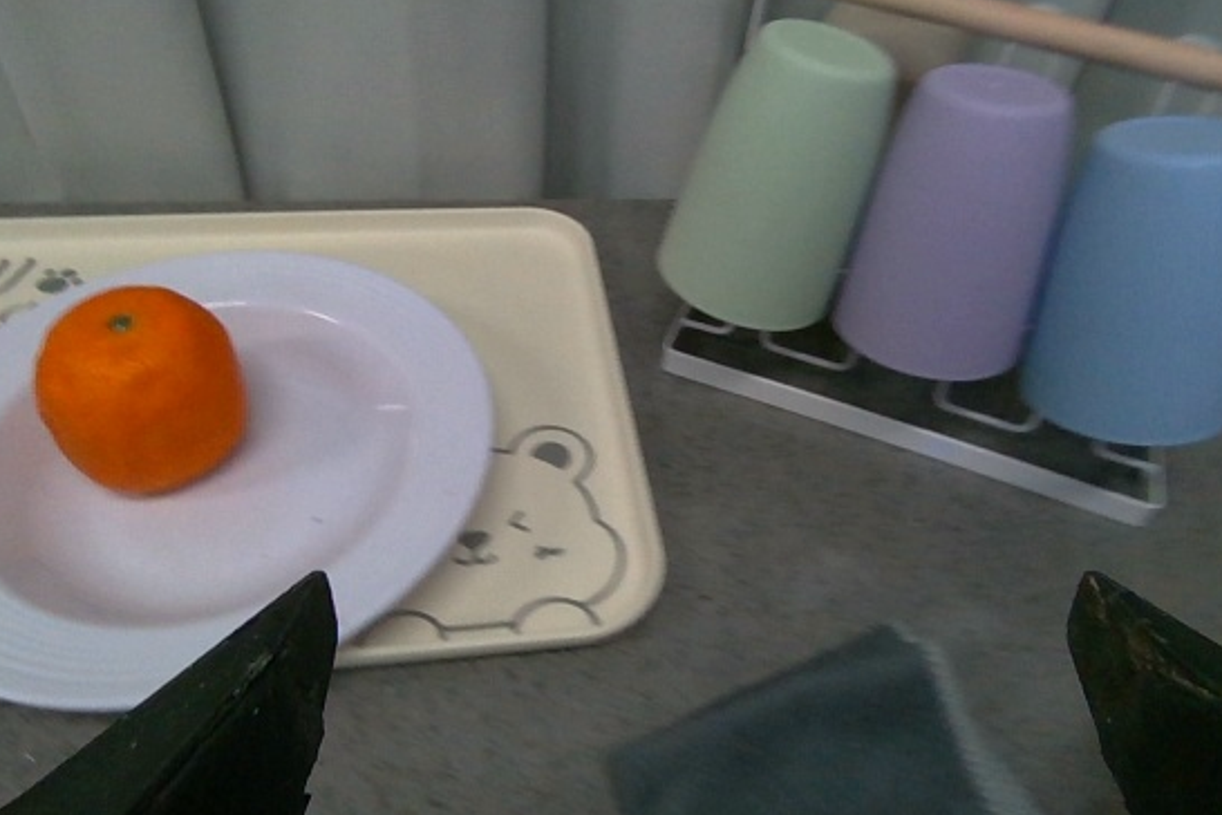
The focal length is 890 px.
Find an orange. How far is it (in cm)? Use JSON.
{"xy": [139, 390], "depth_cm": 31.2}
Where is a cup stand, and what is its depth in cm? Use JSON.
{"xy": [979, 428], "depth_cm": 41.4}
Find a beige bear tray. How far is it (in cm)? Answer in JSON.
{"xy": [567, 576], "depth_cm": 34.6}
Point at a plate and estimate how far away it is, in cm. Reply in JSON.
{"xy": [54, 592], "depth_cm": 31.0}
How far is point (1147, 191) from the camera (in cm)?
30.6
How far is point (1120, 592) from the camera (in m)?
0.09
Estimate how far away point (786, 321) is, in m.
0.38
